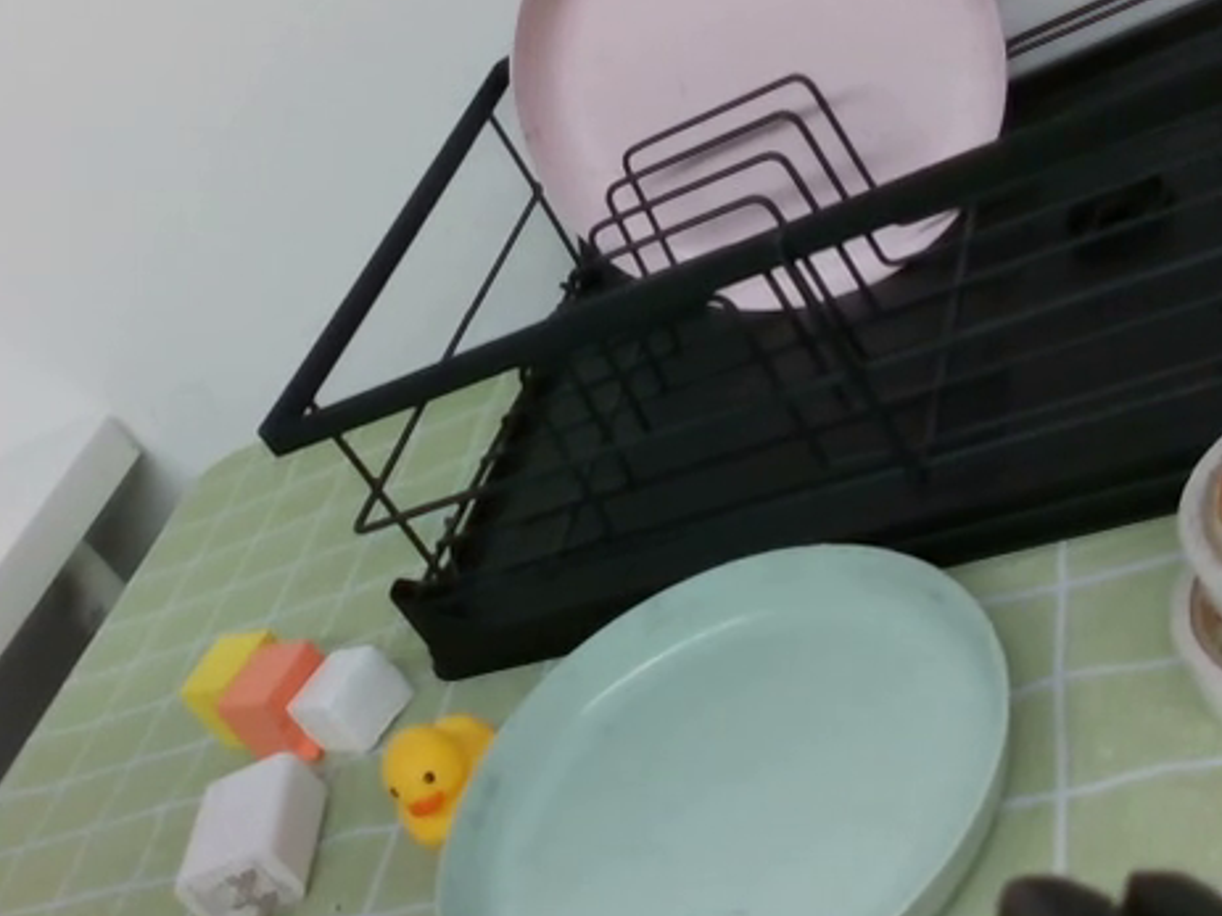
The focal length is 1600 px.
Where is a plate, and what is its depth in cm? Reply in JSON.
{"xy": [740, 798], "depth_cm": 48.2}
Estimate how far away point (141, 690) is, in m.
0.762
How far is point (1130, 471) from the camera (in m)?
0.472
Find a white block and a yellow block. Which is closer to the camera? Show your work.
White block: pixel (246, 864), depth ≈ 57.3 cm
Yellow block: pixel (223, 661), depth ≈ 67.3 cm
Comparison: 57.3 < 67.3
Closer to the camera: white block
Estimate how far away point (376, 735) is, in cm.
62.0
